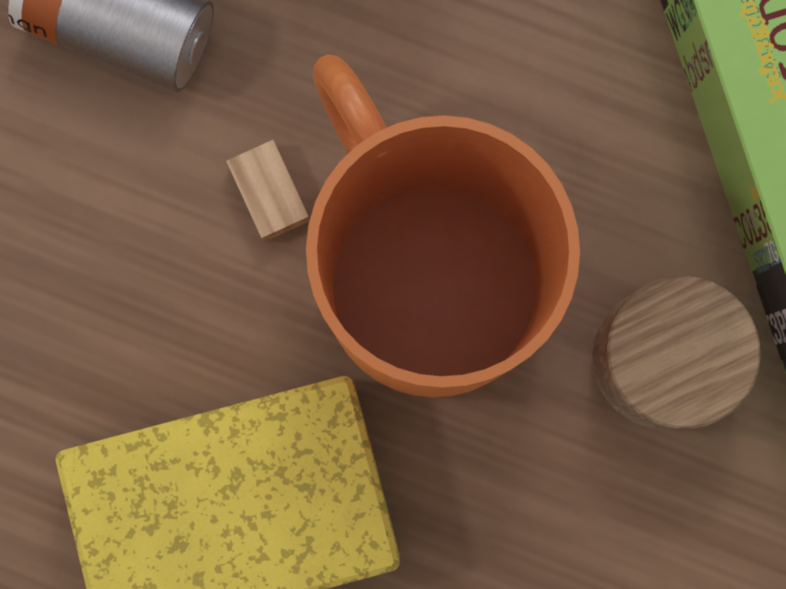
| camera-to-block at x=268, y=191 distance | 50.6 centimetres. |
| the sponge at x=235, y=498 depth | 47.4 centimetres. |
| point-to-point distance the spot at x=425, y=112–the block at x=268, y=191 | 6.2 centimetres. |
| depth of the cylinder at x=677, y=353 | 47.3 centimetres. |
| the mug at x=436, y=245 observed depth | 51.1 centimetres. |
